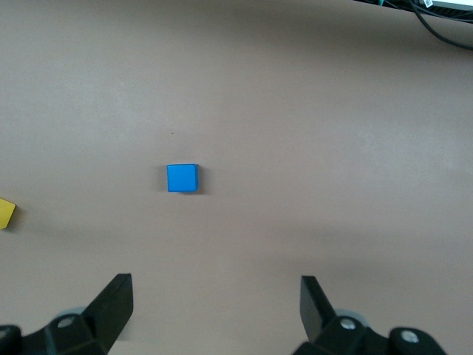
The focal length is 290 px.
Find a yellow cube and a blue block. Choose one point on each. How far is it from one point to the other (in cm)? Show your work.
Yellow cube: pixel (6, 212), depth: about 53.1 cm
Blue block: pixel (182, 179), depth: about 50.7 cm
Offset across the image: about 34.3 cm
Depth offset = 53.1 - 50.7 = 2.4 cm
Total distance = sqrt(offset across the image^2 + depth offset^2) = sqrt(34.3^2 + 2.4^2) = 34.4 cm
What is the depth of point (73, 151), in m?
0.545
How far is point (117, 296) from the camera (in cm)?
13.0
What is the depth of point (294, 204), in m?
0.571
